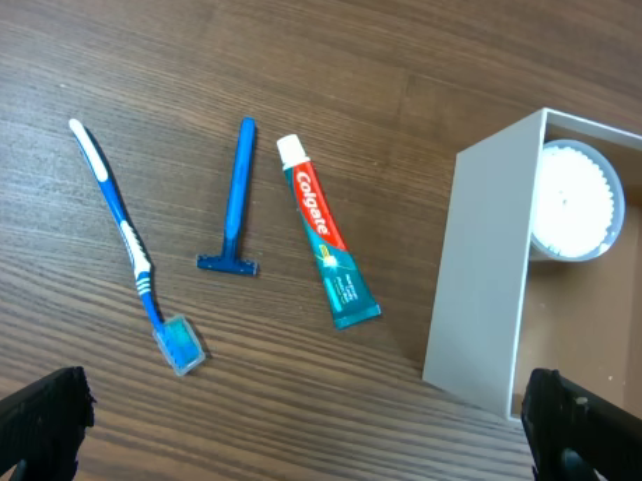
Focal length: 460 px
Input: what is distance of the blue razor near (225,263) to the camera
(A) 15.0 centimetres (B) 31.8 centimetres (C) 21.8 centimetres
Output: (B)
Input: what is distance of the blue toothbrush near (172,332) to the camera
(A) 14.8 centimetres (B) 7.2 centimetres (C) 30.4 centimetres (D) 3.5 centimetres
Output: (C)
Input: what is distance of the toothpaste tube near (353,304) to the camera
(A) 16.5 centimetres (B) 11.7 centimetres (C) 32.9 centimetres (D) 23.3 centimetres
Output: (C)
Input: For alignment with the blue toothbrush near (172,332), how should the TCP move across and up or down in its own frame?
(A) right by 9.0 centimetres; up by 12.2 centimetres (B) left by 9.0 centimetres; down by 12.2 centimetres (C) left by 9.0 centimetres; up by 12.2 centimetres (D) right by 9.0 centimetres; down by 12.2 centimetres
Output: (B)
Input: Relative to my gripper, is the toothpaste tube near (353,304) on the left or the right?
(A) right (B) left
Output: (A)
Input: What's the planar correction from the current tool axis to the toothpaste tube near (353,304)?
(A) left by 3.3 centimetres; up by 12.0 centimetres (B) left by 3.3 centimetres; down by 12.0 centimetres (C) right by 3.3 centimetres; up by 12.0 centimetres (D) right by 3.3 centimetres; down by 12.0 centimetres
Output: (D)
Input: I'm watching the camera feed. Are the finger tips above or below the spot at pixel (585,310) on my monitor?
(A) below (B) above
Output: (A)
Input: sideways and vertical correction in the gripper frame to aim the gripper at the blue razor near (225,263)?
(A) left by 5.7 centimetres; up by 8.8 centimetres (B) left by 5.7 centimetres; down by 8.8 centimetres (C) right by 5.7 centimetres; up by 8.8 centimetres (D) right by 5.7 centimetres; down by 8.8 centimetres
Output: (B)
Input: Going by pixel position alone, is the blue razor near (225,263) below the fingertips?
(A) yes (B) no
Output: (B)
